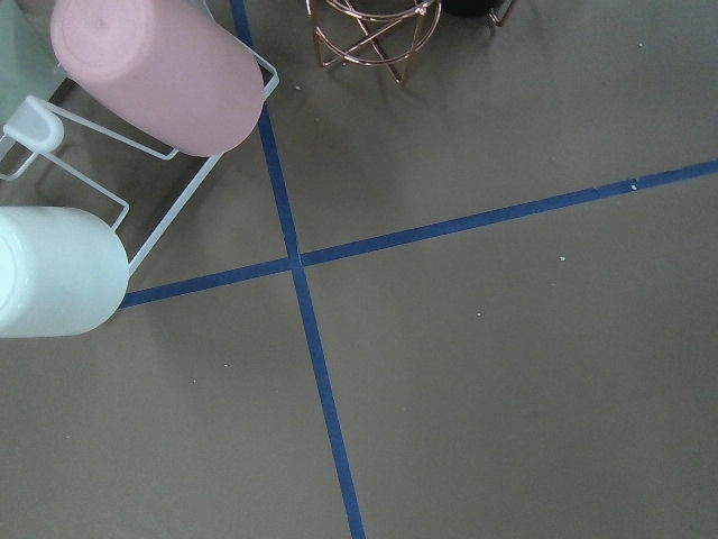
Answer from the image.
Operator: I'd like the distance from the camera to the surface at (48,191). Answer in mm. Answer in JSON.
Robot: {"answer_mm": 382}
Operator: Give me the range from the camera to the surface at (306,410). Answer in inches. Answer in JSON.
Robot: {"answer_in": 15.2}
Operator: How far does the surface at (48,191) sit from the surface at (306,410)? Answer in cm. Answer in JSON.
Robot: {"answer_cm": 24.8}
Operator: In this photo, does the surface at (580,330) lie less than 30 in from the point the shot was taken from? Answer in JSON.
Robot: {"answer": true}
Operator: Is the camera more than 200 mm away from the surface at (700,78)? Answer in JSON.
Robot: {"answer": true}
